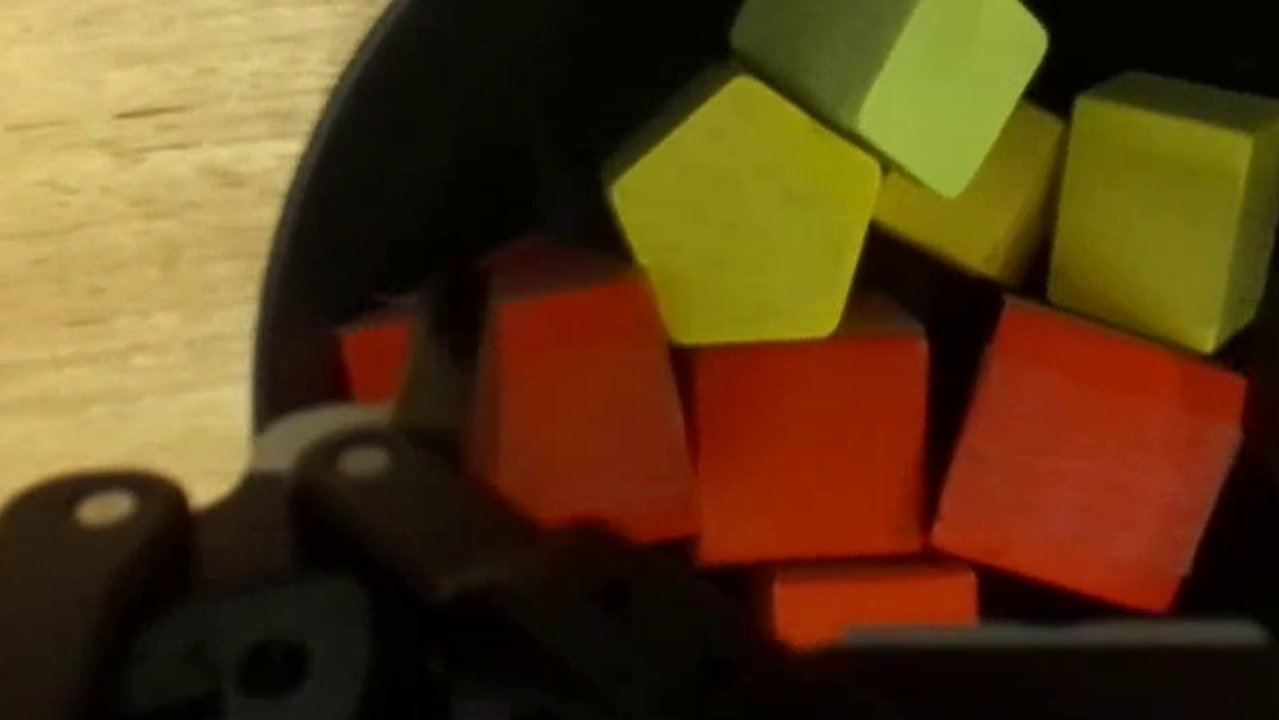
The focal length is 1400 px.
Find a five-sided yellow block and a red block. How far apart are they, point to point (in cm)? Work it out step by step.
Five-sided yellow block: at (738, 188), depth ≈ 19.9 cm
Red block: at (1103, 422), depth ≈ 21.3 cm
Gap in the image plane ≈ 6.7 cm
Depth gap = 21.3 - 19.9 = 1.4 cm
Distance = sqrt(gap in the image plane^2 + depth gap^2) = sqrt(6.7^2 + 1.4^2) = 6.8 cm
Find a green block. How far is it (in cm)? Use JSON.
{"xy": [883, 29], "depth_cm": 18.9}
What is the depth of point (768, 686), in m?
0.082
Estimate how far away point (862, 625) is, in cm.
22.2
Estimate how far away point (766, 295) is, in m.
0.202
